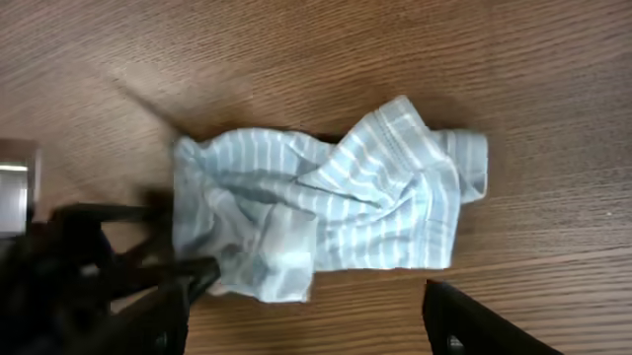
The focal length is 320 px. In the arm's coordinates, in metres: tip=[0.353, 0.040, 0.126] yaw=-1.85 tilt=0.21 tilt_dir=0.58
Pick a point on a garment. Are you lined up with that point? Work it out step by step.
Garment: pixel (299, 206)
Going straight down, the gripper lands at: (343, 180)
Offset right in the picture ≈ -0.029 m
Offset up in the picture ≈ -0.022 m
Picture right, in the arm's axes = (cos(yaw), sin(yaw)) = (cos(-1.85), sin(-1.85)) = (-0.276, -0.961)
Picture up, in the arm's axes = (-sin(yaw), cos(yaw)) = (0.961, -0.276)
Move = offset right * picture right + offset up * picture up = -0.029 * (-0.276, -0.961) + (-0.022) * (0.961, -0.276) = (-0.013, 0.034) m
Goal = tip + move = (0.353, 0.040) + (-0.013, 0.034) = (0.340, 0.074) m
Distance to move = sqrt((-0.013)^2 + 0.034^2) = 0.036 m
Lined up (within 0.02 m)? 0.036 >= 0.02, so no
